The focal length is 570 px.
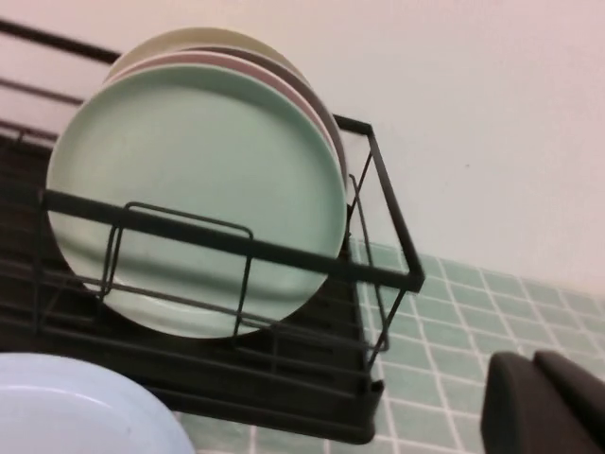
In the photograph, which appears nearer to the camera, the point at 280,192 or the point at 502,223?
the point at 280,192

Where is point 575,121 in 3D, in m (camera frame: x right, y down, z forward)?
(0.276, -0.111, 0.568)

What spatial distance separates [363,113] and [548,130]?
0.186 meters

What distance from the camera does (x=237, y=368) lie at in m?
0.388

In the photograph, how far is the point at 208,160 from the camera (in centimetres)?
35.4

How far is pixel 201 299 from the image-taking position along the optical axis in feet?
1.304

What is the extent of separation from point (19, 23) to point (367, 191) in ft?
1.202

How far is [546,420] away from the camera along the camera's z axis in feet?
0.282

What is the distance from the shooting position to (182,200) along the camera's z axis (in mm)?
363

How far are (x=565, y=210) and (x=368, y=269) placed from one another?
396 millimetres

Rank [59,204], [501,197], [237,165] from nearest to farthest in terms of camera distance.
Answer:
[59,204]
[237,165]
[501,197]

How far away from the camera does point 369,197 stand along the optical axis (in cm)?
61.5

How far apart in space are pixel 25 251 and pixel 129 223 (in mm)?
187

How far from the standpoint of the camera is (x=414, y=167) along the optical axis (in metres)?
0.593

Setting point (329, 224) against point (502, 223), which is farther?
point (502, 223)

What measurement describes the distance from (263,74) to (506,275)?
432 millimetres

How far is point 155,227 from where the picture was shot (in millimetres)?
307

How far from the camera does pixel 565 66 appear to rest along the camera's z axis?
1.771 ft

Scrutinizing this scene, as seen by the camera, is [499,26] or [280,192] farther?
[499,26]

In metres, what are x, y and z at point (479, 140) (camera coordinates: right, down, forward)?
(0.186, -0.094, 0.578)

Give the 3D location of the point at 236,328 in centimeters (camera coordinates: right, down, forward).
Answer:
(-3.9, 6.3, 37.8)

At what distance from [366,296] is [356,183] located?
5.00 inches

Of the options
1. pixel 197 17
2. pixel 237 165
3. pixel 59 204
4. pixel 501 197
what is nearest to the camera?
pixel 59 204
